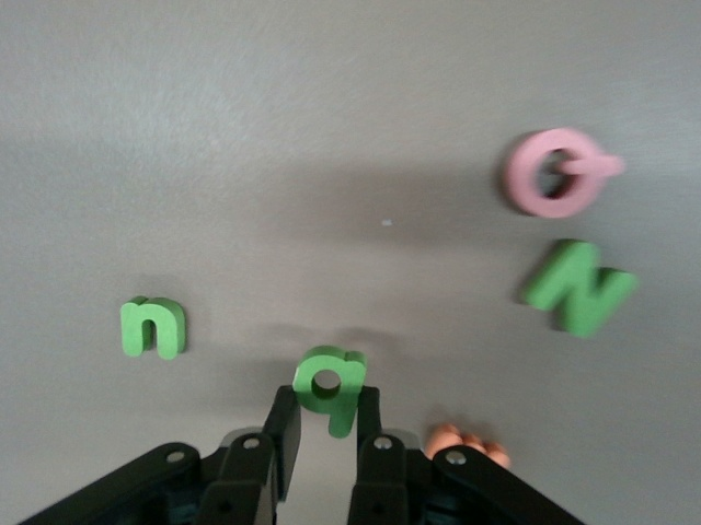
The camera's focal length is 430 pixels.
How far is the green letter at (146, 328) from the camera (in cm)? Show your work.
Real size ≈ 2.5 cm
Opposite edges: (122, 328), (184, 328)
Size in the image = 184 - 122 = 62 px
Distance = focal length · real size / size in the image = 430 · 2.5 / 62 = 17.3 cm
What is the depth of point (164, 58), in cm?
15.5
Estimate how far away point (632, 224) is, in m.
0.168
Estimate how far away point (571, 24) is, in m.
0.151
